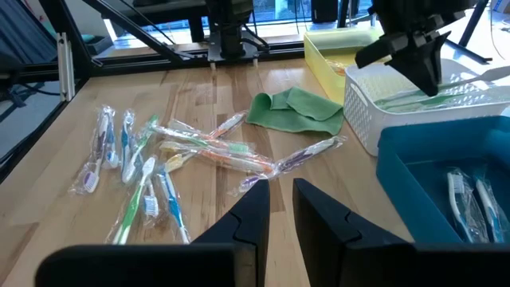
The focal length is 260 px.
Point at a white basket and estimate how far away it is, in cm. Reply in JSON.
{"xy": [376, 80], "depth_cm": 44.5}
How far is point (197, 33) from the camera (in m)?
1.01
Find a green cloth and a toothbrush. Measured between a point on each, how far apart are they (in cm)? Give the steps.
Green cloth: pixel (292, 111), depth ≈ 47.5 cm
Toothbrush: pixel (91, 179), depth ≈ 36.1 cm
Offset across the image ≈ 31.8 cm
Depth offset = 47.5 - 36.1 = 11.4 cm
Straight-line distance = sqrt(offset across the image^2 + depth offset^2) = sqrt(31.8^2 + 11.4^2) = 33.8 cm
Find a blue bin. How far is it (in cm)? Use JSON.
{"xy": [466, 143], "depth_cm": 35.7}
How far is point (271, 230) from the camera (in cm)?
30.0
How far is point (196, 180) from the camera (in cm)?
36.4
